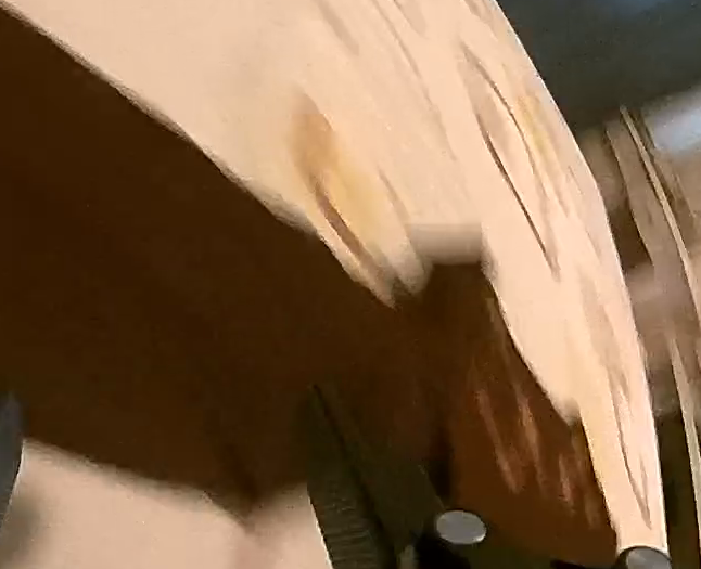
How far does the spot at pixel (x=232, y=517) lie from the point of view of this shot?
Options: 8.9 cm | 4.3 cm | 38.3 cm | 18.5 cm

18.5 cm

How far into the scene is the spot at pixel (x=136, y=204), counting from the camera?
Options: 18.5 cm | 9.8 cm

18.5 cm

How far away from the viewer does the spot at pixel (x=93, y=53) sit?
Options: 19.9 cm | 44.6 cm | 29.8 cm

19.9 cm

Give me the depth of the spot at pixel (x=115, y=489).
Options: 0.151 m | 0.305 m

0.151 m

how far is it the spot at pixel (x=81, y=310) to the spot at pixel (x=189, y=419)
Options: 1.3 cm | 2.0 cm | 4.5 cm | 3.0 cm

4.5 cm

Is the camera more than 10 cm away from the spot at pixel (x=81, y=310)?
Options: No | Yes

Yes

